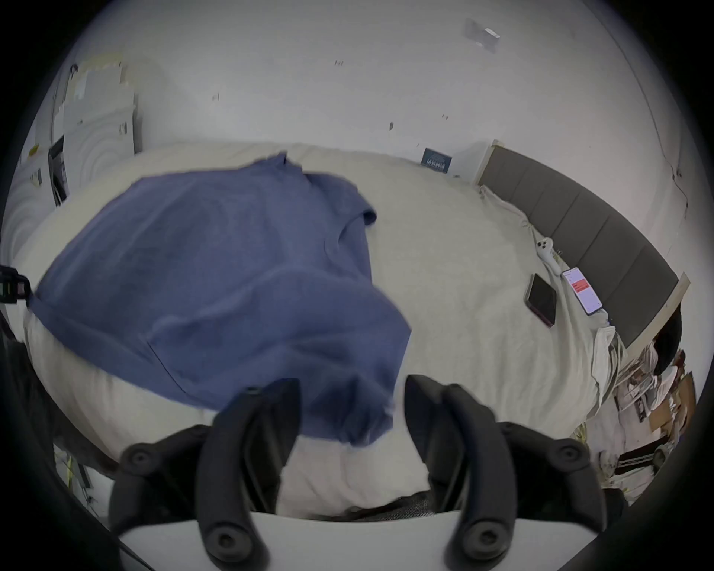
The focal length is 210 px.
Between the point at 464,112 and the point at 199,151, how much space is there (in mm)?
1303

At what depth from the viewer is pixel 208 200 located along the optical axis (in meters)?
0.291

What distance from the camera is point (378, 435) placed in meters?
0.141

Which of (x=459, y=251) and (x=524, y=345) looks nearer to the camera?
(x=524, y=345)

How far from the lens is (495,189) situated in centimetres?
85.1

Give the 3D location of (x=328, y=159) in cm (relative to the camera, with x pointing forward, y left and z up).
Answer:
(63.6, 9.7, 43.3)

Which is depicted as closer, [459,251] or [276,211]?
[276,211]

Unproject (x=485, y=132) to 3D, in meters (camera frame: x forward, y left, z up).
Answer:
(0.870, -0.744, 0.893)

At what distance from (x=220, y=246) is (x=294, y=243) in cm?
9.8

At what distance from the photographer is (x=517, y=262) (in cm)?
40.7

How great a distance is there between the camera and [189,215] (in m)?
0.254

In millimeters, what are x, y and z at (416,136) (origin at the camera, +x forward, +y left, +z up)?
(925, -316, 805)

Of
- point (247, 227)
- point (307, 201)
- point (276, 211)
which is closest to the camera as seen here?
point (247, 227)

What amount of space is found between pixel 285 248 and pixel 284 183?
0.208 meters

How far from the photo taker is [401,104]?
0.802m

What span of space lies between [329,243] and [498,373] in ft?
0.867

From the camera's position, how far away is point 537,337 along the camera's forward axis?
256mm

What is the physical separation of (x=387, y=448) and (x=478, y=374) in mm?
126

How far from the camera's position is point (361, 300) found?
214 millimetres

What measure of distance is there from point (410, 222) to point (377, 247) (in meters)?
0.127

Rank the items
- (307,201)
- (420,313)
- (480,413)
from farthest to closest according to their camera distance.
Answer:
1. (307,201)
2. (420,313)
3. (480,413)

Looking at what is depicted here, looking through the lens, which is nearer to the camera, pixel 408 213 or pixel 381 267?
pixel 381 267

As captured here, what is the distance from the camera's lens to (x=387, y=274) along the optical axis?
271 millimetres
